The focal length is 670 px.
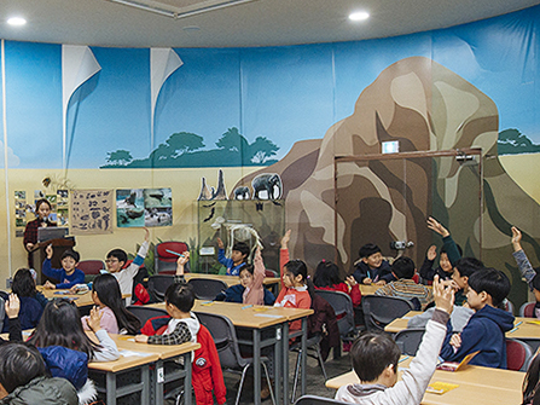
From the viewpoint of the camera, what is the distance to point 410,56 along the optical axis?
9.71m

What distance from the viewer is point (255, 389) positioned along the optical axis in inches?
209

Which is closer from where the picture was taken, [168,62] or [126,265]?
[126,265]

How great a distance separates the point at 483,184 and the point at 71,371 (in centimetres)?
697

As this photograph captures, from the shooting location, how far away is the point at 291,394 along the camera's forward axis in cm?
618

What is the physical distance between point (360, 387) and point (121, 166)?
691 centimetres

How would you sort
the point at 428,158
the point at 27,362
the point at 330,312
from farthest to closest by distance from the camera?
1. the point at 428,158
2. the point at 330,312
3. the point at 27,362

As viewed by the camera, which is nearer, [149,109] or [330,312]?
[330,312]

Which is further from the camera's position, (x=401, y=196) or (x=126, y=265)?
(x=401, y=196)

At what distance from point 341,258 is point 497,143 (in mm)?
2378

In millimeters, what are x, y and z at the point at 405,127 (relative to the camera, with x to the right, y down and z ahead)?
(1665, -963, 9669)

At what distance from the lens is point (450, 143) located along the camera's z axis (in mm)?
9453

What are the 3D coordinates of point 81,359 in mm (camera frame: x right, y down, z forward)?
(-983, 829, 3390)

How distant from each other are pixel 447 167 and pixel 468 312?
193 inches

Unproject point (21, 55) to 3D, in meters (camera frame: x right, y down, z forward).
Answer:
(-3.26, -1.96, 8.49)

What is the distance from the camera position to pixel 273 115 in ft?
32.9

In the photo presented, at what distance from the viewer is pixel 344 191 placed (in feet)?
32.6

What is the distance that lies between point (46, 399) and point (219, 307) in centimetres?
373

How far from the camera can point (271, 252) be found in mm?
10070

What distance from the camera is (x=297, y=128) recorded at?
999 centimetres

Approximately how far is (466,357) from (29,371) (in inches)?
108

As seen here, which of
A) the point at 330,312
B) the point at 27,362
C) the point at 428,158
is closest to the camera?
the point at 27,362

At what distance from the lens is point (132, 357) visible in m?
3.96
